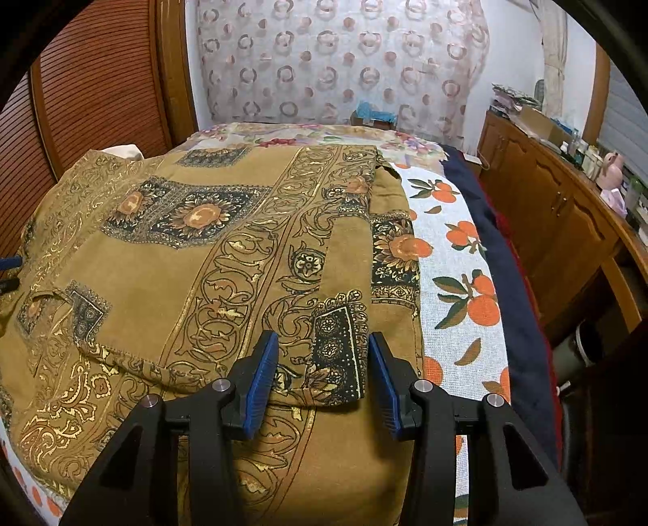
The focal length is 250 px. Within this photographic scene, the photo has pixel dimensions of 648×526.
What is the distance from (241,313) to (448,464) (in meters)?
0.118

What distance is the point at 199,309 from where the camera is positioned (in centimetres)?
13.1

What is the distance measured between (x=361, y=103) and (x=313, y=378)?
201.4 centimetres

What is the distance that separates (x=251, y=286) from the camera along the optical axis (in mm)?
141

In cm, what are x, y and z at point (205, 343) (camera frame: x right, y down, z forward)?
(-6.2, 3.5, 11.9)

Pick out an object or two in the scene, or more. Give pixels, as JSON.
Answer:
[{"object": "wooden cabinet", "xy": [567, 218]}, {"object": "orange-print sheet", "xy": [457, 258]}, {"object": "slatted wardrobe", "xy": [92, 88]}, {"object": "dark blanket", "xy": [510, 258]}]

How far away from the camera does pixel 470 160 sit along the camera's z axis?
61.15 inches

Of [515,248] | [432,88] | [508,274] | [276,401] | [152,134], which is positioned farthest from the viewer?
[432,88]

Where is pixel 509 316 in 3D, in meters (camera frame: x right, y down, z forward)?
(0.438, 0.094, 0.461)

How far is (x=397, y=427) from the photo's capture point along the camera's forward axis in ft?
0.206

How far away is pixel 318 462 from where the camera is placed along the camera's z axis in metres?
0.084

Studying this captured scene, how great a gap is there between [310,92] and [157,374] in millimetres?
2069

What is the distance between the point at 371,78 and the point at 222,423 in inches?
80.53

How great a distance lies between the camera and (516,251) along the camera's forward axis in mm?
1123

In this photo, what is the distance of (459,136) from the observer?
153.9 cm

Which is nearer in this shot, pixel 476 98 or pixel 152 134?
pixel 152 134

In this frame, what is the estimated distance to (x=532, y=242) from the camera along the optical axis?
0.960 m

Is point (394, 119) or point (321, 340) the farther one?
point (394, 119)
